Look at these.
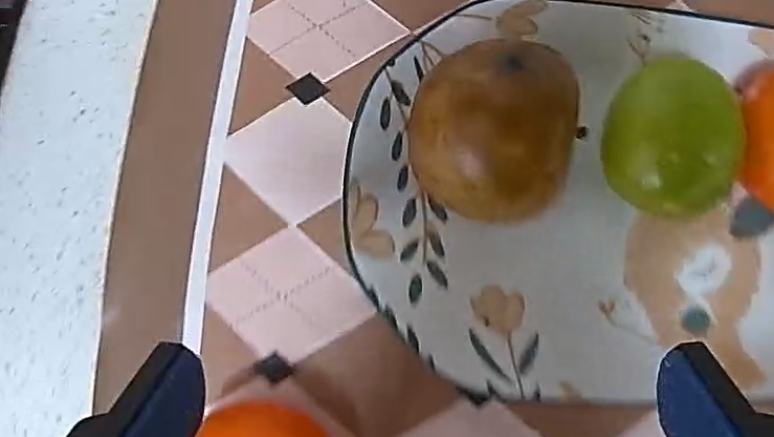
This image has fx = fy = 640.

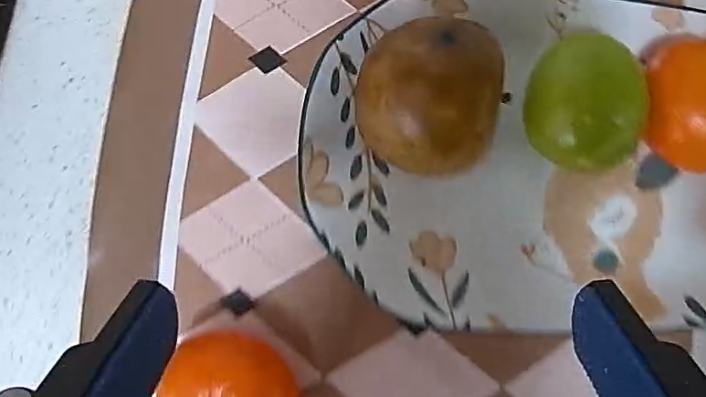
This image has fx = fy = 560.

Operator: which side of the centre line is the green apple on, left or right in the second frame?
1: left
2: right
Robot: 2
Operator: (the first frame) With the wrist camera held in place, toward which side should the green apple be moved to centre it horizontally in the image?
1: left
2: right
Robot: 1
